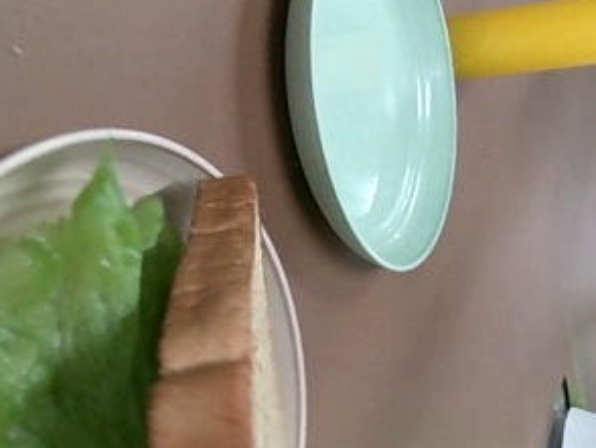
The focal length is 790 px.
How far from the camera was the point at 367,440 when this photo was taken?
448mm

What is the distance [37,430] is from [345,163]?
269mm

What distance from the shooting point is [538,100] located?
89.5cm

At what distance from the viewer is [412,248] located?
1.502ft

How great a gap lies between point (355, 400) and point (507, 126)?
417mm

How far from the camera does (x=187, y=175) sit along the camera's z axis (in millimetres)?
298

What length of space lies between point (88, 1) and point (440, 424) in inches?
15.69

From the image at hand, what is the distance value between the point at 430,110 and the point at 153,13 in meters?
0.250

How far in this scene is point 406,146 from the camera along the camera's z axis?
0.487 metres

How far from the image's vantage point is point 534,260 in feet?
2.771

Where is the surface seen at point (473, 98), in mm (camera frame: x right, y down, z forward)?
(150, -107, 656)

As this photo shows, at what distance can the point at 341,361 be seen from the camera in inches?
16.68

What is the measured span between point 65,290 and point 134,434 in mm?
36

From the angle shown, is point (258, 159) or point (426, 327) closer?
point (258, 159)

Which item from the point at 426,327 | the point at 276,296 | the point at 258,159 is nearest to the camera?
the point at 276,296

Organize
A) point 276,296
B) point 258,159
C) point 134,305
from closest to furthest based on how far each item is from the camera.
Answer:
point 134,305 → point 276,296 → point 258,159

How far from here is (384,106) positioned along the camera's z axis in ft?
1.525

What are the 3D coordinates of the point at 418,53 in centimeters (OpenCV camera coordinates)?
(7.8, -10.9, 49.6)

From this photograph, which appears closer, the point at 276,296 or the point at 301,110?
the point at 276,296

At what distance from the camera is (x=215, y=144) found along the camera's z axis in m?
0.332

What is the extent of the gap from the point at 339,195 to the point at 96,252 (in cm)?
19.2

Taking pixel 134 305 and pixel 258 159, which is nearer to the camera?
pixel 134 305

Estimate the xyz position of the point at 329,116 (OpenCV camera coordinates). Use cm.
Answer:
(1.7, -5.5, 40.4)
